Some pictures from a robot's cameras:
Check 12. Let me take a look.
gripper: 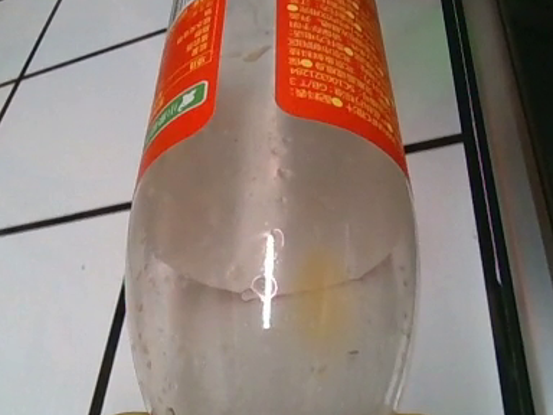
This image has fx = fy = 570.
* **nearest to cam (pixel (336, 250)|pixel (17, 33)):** pixel (336, 250)
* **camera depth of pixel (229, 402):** 7.6 centimeters
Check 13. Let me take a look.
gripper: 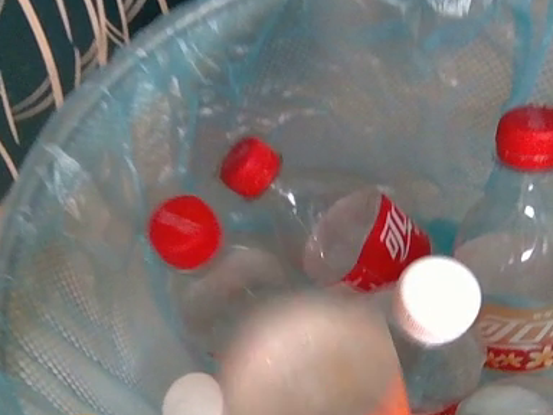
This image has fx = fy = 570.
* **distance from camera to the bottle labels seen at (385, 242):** 31.3 centimeters
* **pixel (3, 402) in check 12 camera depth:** 15.6 centimeters
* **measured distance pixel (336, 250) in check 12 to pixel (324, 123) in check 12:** 2.4 centimeters
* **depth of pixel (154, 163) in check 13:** 26.4 centimeters
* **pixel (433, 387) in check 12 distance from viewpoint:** 11.7 centimeters
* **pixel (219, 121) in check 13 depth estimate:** 28.1 centimeters
